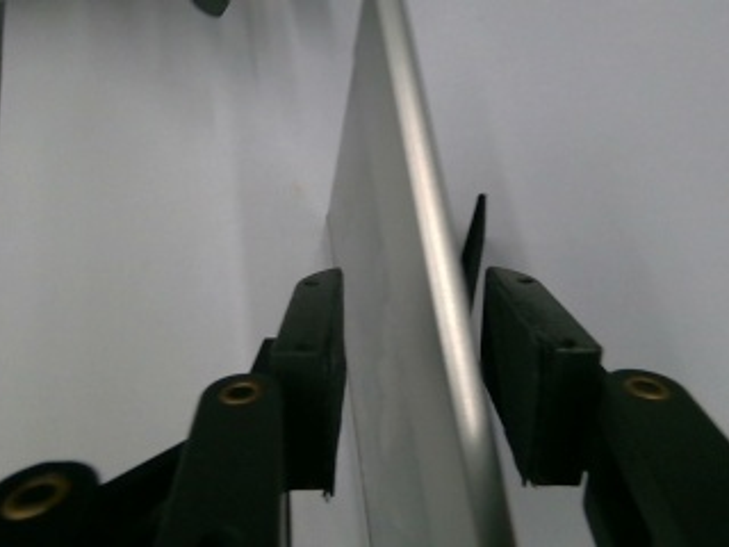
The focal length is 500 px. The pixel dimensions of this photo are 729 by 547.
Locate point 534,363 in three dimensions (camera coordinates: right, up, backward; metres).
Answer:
(0.026, -0.014, -0.075)

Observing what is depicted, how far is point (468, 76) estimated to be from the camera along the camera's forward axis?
269mm

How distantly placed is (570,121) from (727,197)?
0.086m

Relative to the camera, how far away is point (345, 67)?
275 mm

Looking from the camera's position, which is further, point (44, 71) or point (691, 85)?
point (44, 71)

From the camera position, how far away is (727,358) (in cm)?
22.3

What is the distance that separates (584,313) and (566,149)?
8.6 cm

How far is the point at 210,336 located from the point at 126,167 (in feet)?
0.348

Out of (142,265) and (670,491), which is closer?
(670,491)

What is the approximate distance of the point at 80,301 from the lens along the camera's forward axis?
247 mm

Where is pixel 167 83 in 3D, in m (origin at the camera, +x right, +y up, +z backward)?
(-0.111, 0.107, -0.279)

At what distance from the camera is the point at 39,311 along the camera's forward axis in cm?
24.7

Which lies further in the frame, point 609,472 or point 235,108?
point 235,108

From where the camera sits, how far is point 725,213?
24.1cm

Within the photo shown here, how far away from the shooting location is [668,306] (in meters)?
0.230

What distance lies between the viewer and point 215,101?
0.274 metres

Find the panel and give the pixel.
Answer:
(408, 343)

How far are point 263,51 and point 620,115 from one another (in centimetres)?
19.9
